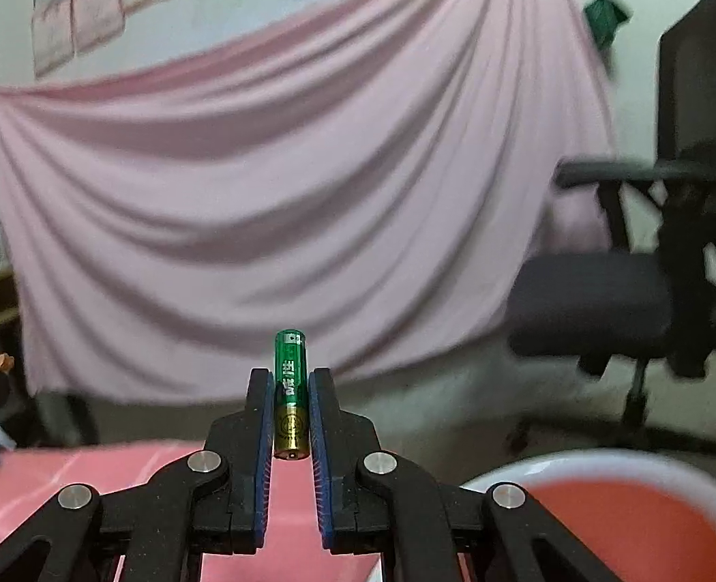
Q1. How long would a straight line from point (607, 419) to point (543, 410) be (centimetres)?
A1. 41.1 centimetres

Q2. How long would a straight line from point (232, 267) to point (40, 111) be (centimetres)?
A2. 81.0 centimetres

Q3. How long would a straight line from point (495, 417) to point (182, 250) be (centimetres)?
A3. 100.9 centimetres

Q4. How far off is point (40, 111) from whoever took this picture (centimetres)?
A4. 92.3 centimetres

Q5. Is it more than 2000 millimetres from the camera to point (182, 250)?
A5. no

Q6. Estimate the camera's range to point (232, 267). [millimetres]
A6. 1041 millimetres

